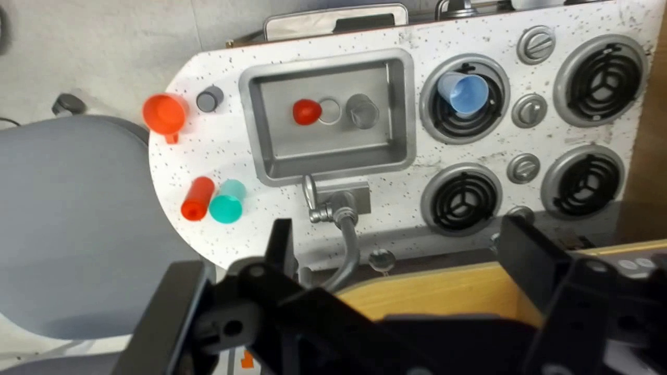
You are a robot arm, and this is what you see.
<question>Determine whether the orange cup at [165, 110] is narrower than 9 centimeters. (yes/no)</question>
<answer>Yes.</answer>
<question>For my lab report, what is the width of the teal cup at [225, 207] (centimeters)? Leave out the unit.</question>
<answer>4.1</answer>
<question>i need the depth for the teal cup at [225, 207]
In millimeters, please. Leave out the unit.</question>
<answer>533</answer>
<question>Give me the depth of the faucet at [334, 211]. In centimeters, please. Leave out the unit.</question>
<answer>54.5</answer>
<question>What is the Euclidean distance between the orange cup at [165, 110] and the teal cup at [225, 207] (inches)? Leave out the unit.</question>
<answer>6.2</answer>
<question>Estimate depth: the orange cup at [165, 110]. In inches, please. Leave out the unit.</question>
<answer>20.7</answer>
